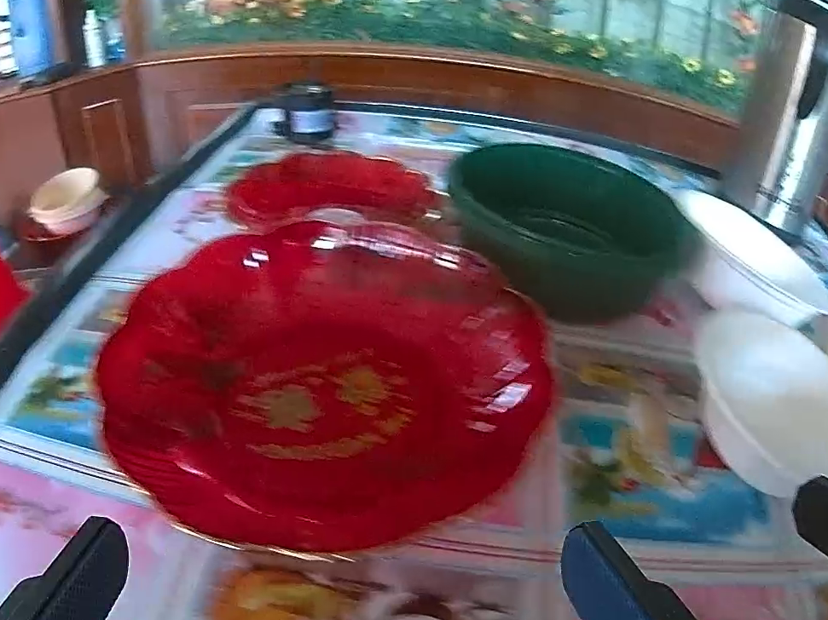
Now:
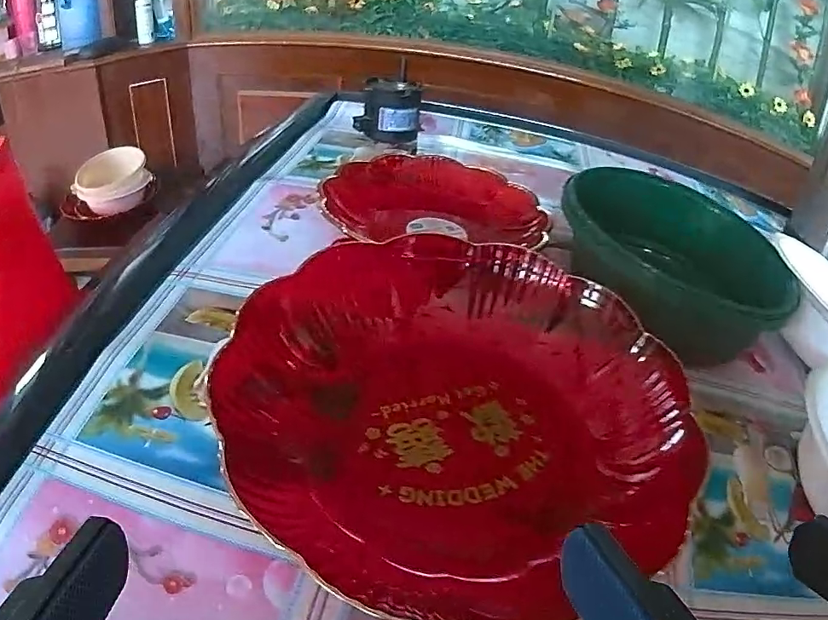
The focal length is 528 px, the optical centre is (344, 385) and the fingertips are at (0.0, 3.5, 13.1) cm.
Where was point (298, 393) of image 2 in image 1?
[181, 370]
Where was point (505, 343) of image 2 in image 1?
[377, 315]
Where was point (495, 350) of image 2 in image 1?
[368, 321]
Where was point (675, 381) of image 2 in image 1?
[532, 336]
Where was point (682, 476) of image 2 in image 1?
[527, 422]
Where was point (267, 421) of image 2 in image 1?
[151, 395]
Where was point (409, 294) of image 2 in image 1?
[285, 276]
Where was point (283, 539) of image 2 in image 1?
[160, 494]
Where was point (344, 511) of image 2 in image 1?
[217, 468]
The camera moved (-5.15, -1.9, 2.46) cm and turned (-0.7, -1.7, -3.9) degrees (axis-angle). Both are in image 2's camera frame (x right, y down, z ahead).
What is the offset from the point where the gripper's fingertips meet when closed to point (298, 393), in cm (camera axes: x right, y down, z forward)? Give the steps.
Match in image 1: (181, 370)
Lens distortion: small
With the camera's turn undone = (181, 370) rotated by (0.7, 1.7, 3.9) degrees = (200, 353)
Parallax in x = 200 - 298 = -98 px
Pixels from centre = 200 - 344 = -144 px
Depth = (focal length × move right - pixels from centre × move ahead) / parallax = (528 × (-5.15) - (-144) × 2.46) / (-98) = (-2719.2 - (-354.24)) / (-98) = -2364.96 / (-98) = 24.1 cm
Right of the camera = (x - centre x) × depth / focal length = (298 - 344) × 24.1 / 528 = -2.1 cm
Down from the camera = (y - centre y) × depth / focal length = (393 - 385) × 24.1 / 528 = 0.4 cm
From the fingertips = (right, down, depth) - fingertips = (-2.1, 0.4, 24.1) - (0.0, 3.5, 13.1) = (-2.1, -3.1, 11.0) cm
If I closed now, would that point be between the fingertips? no
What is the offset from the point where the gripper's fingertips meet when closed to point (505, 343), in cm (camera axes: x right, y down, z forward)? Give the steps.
Match in image 1: (377, 315)
Lens distortion: small
With the camera's turn undone = (377, 315) rotated by (0.7, 1.7, 3.9) degrees = (398, 311)
Parallax in x = 398 - 505 = -107 px
Pixels from centre = 398 - 344 = 54 px
Depth = (focal length × move right - pixels from centre × move ahead) / parallax = (528 × (-5.15) - 54 × 2.46) / (-107) = (-2719.2 - 132.84) / (-107) = -2852.04 / (-107) = 26.7 cm
Right of the camera ≈ 8.4 cm
Down from the camera ≈ -2.2 cm
From the fingertips = (right, down, depth) - fingertips = (8.4, -2.2, 26.7) - (0.0, 3.5, 13.1) = (8.4, -5.7, 13.6) cm
If I closed now, would that point be between the fingertips? no
